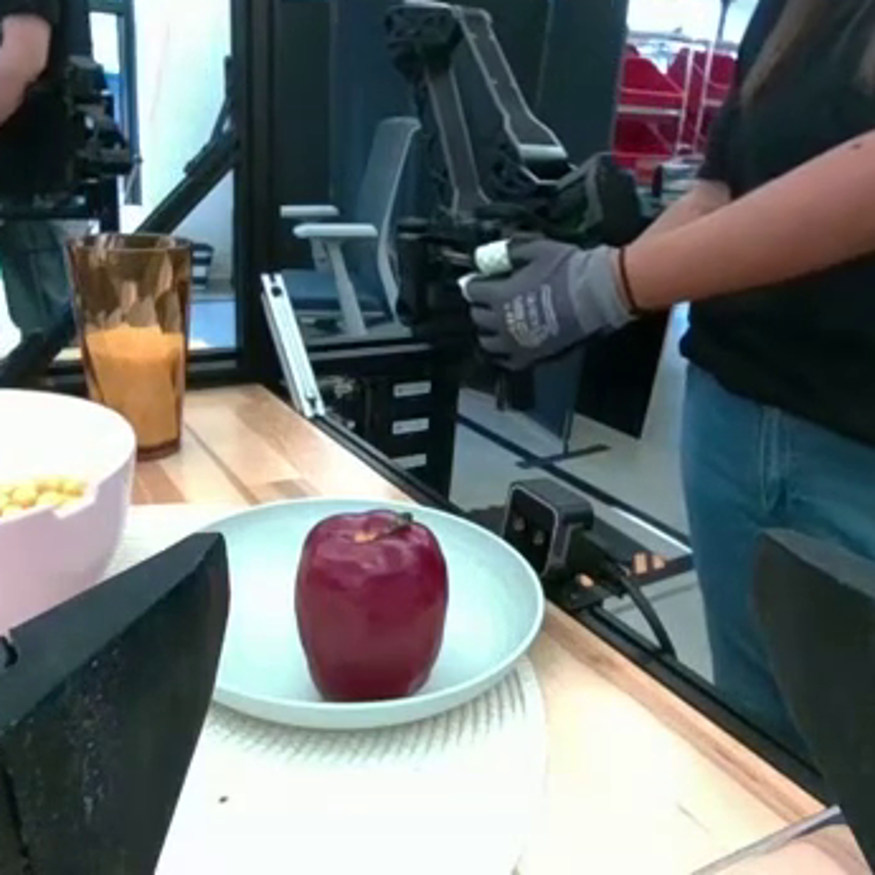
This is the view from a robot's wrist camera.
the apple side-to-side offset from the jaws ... Left: 3 cm
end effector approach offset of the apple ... 19 cm
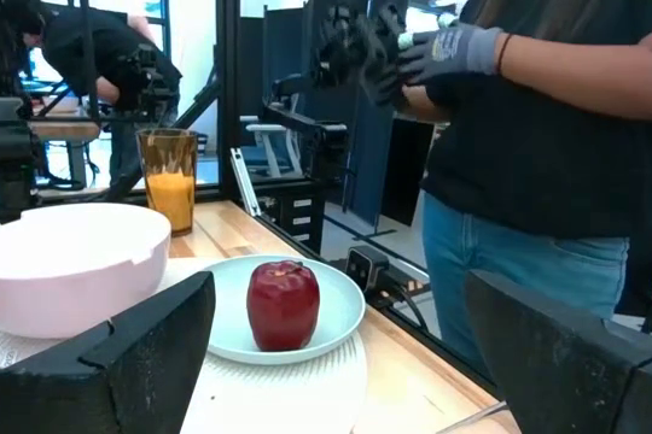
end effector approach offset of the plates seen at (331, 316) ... 26 cm
